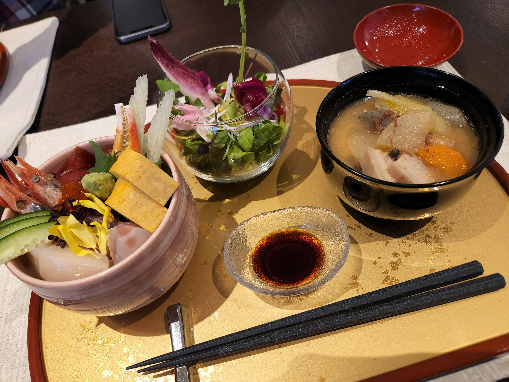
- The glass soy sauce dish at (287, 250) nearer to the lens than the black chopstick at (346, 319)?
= no
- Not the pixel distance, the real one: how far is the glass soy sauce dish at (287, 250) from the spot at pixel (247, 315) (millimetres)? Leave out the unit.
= 54
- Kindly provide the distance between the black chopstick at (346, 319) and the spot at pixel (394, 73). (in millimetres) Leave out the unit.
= 171
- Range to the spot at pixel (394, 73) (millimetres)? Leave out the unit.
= 304
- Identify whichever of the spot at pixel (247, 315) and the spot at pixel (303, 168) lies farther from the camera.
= spot at pixel (303, 168)
